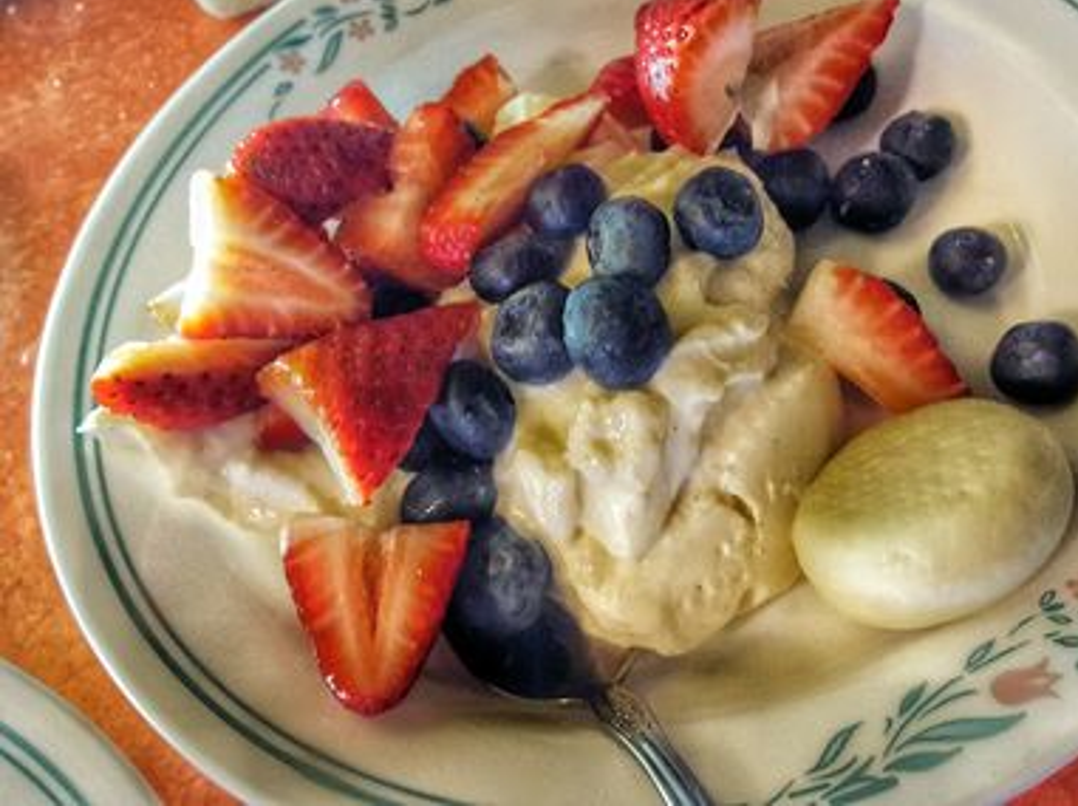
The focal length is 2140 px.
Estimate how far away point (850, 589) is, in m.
0.34
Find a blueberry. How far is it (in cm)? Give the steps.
Location: (499, 581)
Edge pixels: (488, 634), (510, 527)
Span in pixels = sqrt((510 - 488)^2 + (634 - 527)^2) = 109 px
Real span: about 1.8 cm
Depth = focal length * real span / span in pixels = 2140 * 1.8 / 109 = 35.3 cm
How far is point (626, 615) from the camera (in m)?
0.36
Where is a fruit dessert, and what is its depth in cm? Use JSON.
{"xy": [592, 357], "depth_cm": 35.2}
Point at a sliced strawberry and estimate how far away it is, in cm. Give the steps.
Location: (369, 388)
Edge pixels: (312, 436), (473, 304)
Span in pixels = sqrt((473 - 312)^2 + (436 - 304)^2) = 208 px
Real span: about 3.5 cm
Depth = focal length * real span / span in pixels = 2140 * 3.5 / 208 = 36.0 cm
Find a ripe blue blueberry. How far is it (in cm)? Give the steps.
Location: (618, 332)
Edge pixels: (589, 281), (643, 383)
Span in pixels = sqrt((643 - 589)^2 + (383 - 281)^2) = 115 px
Real span: about 1.9 cm
Depth = focal length * real span / span in pixels = 2140 * 1.9 / 115 = 35.4 cm
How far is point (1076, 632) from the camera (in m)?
0.33
